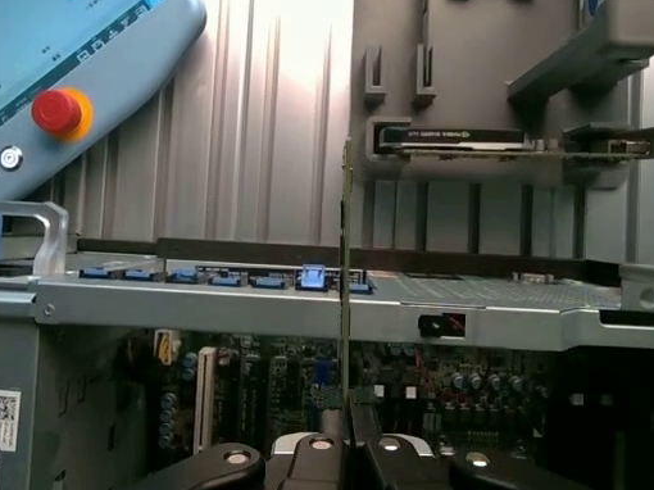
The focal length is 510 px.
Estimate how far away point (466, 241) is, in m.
0.380
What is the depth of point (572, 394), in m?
0.343
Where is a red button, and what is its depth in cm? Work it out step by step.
Position in the image: (55, 109)
Edges: (38, 94), (74, 129)
Apparent span = sqrt((74 - 38)^2 + (129 - 94)^2) = 50 px
Physical span: about 3.1 cm
Depth = focal length * physical span / apparent span = 510 * 3.1 / 50 = 31.6 cm
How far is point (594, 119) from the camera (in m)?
0.375
